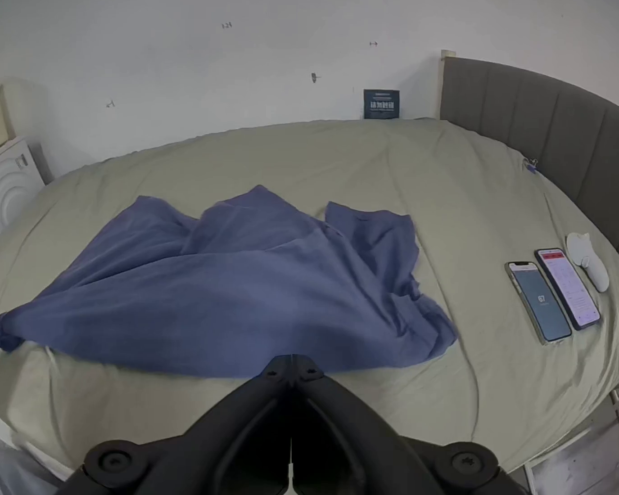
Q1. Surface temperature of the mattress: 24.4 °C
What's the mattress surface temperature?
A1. 24.4 °C

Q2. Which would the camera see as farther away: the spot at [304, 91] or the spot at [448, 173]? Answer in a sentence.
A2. Between the spot at [304, 91] and the spot at [448, 173], the greater distance from the camera belongs to the spot at [304, 91].

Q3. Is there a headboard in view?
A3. Yes, a dark grey padded headboard is on the right.

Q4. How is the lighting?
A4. Soft, fairly even indoor light

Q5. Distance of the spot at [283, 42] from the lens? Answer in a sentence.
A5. The spot at [283, 42] has a depth from the camera of 0.838 metres.

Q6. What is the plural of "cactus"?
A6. Cacti or cactuses

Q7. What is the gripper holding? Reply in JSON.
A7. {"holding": null}

